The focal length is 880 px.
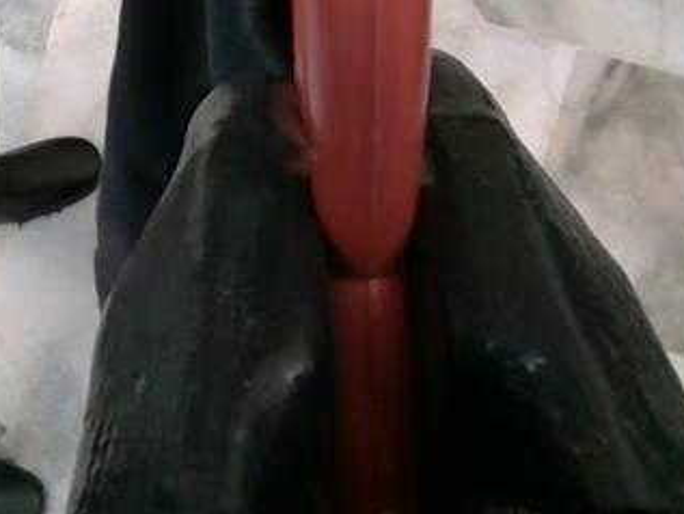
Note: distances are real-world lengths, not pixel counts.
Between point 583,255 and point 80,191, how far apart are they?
81.5cm

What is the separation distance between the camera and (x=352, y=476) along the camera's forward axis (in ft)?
0.222

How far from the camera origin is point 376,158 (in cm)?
6.2

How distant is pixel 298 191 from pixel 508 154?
0.055ft

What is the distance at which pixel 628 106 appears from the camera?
3.209 feet

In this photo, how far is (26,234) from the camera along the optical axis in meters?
0.829

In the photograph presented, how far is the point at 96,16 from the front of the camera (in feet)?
2.933

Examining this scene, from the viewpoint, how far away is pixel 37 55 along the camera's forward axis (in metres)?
0.875

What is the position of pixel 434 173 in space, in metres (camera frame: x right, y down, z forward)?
(0.007, -0.006, 0.066)

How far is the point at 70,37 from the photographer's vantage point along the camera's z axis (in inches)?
34.84

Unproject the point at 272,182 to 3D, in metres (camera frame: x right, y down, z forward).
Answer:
(-0.005, -0.005, 0.064)

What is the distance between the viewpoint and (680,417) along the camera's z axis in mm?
72

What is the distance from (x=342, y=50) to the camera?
0.195ft

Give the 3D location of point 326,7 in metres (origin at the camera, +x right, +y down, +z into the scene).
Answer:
(-0.001, -0.017, 0.059)
